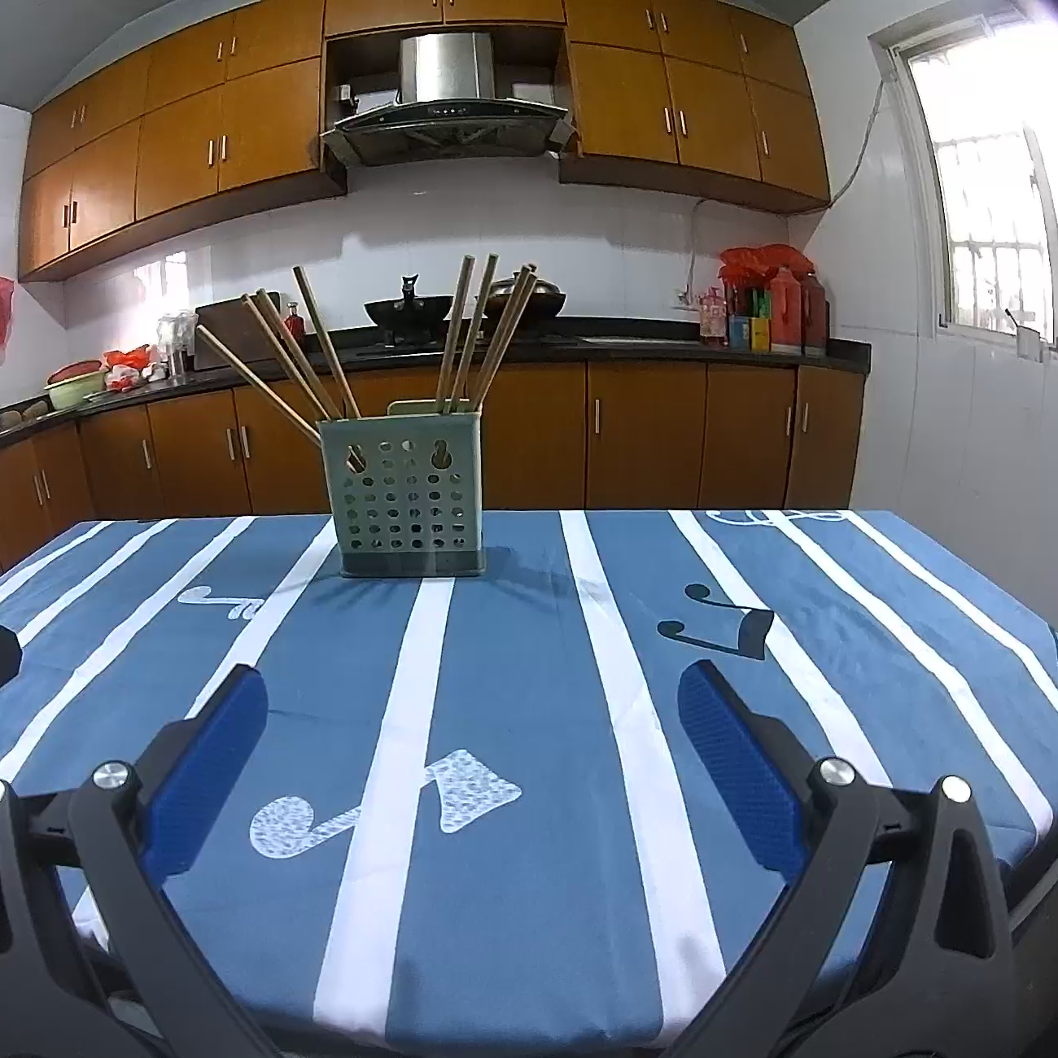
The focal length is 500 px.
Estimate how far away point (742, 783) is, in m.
0.077
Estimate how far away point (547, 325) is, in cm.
167.8
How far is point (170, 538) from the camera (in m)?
0.537
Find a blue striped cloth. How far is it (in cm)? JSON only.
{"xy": [474, 835], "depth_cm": 20.0}
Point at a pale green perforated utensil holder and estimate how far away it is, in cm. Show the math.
Pixel: (405, 516)
Edge pixels: (328, 492), (480, 486)
Size in pixels = sqrt((480 - 328)^2 + (492 - 486)^2) = 152 px
True size ≈ 12.8 cm
Distance = focal length * true size / size in pixels = 500 * 12.8 / 152 = 42.1 cm
